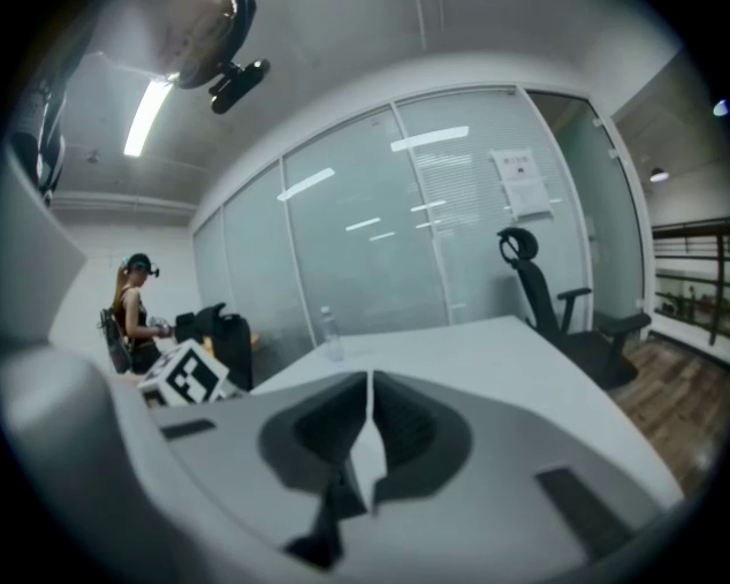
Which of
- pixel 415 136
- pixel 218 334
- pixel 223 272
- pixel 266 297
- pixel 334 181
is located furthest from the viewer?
pixel 223 272

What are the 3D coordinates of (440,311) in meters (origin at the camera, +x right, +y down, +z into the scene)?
(0.484, 0.127, 1.047)

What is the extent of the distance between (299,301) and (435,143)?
157.7 centimetres

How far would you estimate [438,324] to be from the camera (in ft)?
3.49

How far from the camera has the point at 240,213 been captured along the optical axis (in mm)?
1564

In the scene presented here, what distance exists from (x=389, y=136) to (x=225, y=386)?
4.956ft

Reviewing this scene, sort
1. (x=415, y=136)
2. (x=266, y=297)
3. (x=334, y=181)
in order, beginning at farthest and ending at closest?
1. (x=266, y=297)
2. (x=334, y=181)
3. (x=415, y=136)

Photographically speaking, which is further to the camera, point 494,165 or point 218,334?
point 494,165

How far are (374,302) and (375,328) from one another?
0.641 feet

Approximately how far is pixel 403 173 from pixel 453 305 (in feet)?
3.04

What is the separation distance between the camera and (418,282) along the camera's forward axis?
1.07m

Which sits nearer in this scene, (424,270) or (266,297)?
(424,270)

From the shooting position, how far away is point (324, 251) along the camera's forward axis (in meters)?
1.27

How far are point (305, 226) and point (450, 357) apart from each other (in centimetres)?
132.6

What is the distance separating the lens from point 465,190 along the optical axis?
880 mm

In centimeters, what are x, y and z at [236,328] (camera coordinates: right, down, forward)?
(-59.7, 17.2, 69.0)

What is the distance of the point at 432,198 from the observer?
37.73 inches

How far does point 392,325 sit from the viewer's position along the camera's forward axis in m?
1.17

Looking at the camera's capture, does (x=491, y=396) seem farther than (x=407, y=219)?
No

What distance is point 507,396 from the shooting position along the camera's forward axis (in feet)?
0.90

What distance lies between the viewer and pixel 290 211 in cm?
133.3

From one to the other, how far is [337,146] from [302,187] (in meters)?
0.44

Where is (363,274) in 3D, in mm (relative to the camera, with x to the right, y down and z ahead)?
(-12, -121, 1191)
